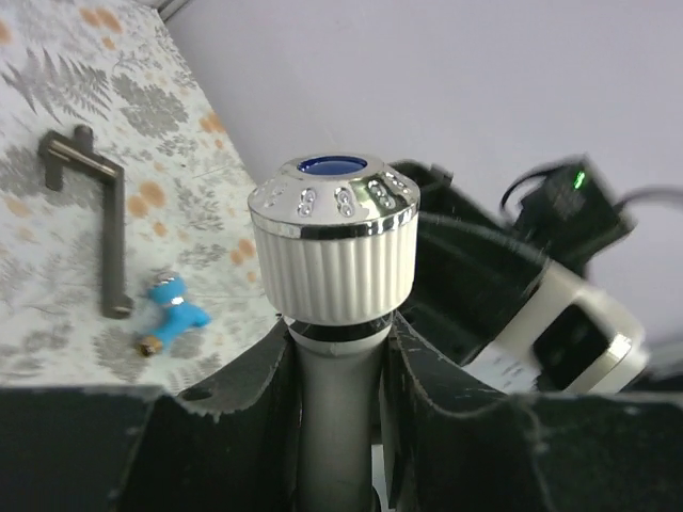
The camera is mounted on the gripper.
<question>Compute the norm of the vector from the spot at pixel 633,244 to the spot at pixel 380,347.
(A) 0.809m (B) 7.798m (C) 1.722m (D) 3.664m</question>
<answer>A</answer>
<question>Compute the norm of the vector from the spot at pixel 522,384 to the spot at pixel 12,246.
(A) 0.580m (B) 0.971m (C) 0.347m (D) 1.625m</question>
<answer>A</answer>
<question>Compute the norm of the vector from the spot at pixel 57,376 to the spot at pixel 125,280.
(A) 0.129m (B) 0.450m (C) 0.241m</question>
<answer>A</answer>
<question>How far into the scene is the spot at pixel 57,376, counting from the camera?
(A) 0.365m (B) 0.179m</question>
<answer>A</answer>
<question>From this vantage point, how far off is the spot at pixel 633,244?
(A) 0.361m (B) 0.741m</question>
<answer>B</answer>
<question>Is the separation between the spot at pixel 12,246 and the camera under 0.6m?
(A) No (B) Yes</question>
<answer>B</answer>
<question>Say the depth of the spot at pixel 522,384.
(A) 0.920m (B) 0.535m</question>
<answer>B</answer>
